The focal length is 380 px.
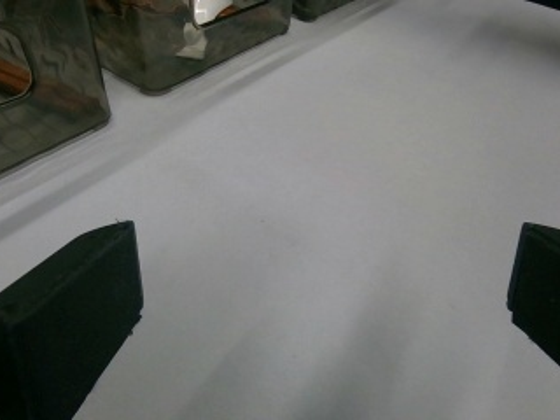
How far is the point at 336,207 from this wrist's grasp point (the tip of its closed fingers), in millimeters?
77

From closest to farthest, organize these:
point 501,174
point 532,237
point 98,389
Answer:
point 532,237 → point 98,389 → point 501,174

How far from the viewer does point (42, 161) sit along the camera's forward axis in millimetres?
184

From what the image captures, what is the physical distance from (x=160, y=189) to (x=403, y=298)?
0.120 meters

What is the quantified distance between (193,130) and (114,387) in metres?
0.136

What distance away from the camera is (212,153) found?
7.98 inches

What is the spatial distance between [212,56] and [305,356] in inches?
7.83

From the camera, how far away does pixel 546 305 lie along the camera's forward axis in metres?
0.076

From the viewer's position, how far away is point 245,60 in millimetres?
273

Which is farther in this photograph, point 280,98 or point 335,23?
point 335,23

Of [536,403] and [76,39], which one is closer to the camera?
[536,403]

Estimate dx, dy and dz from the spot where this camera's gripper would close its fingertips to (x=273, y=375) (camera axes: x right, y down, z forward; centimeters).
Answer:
(-1.5, 5.0, 1.7)

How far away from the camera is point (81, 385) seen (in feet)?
0.207

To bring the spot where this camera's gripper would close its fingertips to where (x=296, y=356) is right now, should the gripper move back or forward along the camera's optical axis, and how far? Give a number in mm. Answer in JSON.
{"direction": "forward", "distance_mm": 23}

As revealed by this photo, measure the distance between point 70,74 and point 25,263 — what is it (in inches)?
3.42

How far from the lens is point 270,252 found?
0.165 meters

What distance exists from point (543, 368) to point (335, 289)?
8.6 cm

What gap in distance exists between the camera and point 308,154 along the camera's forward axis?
0.697 feet

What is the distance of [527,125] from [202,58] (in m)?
0.232

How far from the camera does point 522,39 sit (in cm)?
37.9

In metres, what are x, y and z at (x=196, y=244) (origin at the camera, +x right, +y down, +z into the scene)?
(-0.035, 0.015, 0.163)

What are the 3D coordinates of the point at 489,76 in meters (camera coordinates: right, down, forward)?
(0.176, -0.112, 0.312)

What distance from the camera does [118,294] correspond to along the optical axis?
0.074 metres

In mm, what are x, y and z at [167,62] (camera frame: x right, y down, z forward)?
(-65, -86, 222)

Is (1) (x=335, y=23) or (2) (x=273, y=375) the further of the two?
(1) (x=335, y=23)

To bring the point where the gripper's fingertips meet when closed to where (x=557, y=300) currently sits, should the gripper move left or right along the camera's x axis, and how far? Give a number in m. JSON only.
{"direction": "right", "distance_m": 0.042}

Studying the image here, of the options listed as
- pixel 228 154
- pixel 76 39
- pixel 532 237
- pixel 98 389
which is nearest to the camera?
pixel 532 237
